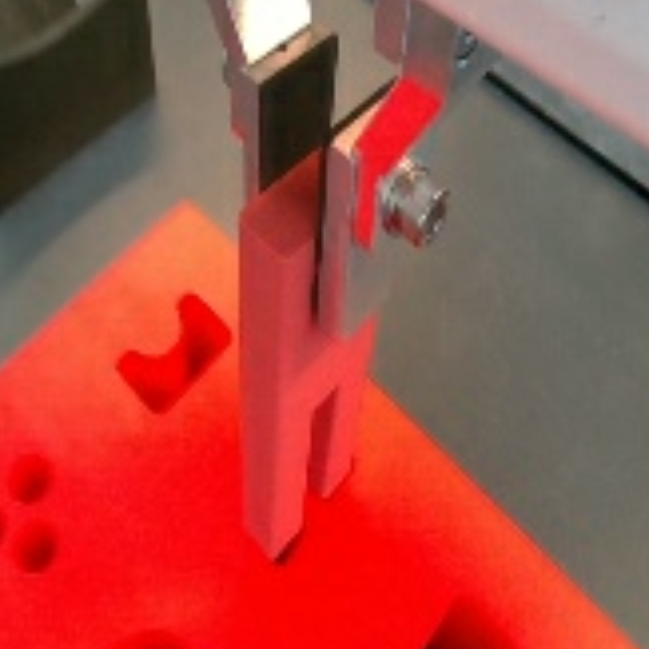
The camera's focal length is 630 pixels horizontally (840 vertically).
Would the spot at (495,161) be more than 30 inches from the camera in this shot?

nope

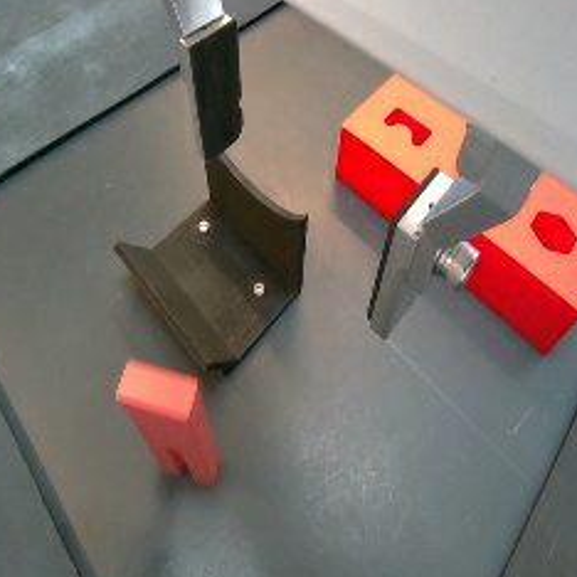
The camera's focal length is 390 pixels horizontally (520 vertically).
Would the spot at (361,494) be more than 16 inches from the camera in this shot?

nope

